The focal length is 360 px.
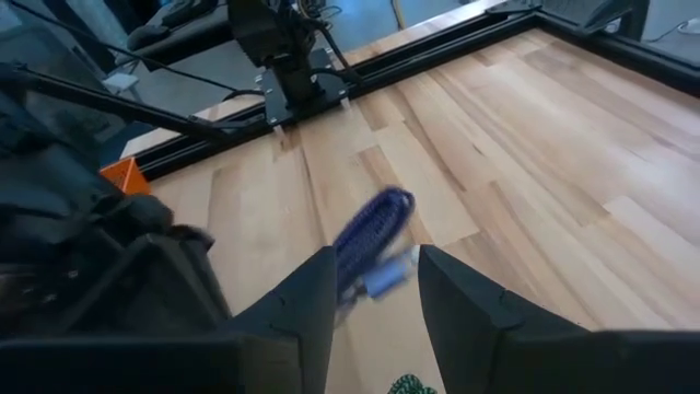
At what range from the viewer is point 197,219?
0.439 m

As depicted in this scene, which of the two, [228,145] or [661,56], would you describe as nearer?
[661,56]

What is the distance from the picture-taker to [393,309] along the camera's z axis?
0.282 meters

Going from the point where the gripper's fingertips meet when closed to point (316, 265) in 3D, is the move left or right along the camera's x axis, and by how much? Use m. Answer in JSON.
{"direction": "left", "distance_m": 0.018}

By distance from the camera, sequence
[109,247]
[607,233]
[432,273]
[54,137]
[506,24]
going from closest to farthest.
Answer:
[432,273]
[109,247]
[54,137]
[607,233]
[506,24]

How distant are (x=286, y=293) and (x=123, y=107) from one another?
509mm

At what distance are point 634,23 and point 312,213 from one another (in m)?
0.480

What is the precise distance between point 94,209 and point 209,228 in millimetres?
282

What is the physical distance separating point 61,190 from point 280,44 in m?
0.366

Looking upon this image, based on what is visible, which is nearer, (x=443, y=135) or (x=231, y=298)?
(x=231, y=298)

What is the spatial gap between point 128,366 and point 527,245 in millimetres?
302

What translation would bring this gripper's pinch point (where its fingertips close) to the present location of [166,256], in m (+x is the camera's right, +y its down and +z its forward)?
(-0.084, 0.004, 0.034)

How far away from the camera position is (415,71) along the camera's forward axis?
1.743ft

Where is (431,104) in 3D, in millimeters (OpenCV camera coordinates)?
(110, -126, 466)

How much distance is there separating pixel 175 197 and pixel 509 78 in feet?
1.558

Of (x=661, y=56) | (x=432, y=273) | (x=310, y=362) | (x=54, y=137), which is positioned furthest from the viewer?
(x=661, y=56)

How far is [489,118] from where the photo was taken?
16.22 inches

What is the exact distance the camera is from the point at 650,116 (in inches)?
13.55

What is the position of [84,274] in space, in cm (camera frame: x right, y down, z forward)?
(-9.9, 2.8, 13.3)

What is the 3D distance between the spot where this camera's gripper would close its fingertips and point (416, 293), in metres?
0.190

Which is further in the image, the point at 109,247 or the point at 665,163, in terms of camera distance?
the point at 665,163

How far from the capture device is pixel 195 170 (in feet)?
1.723

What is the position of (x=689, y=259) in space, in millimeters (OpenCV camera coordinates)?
(237, 41, 244)

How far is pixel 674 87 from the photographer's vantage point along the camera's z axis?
36.3 cm

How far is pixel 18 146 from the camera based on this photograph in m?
0.147

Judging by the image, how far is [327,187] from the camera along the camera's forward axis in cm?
41.0

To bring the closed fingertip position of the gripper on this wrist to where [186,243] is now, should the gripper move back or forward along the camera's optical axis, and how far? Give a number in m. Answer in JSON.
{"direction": "forward", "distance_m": 0.067}
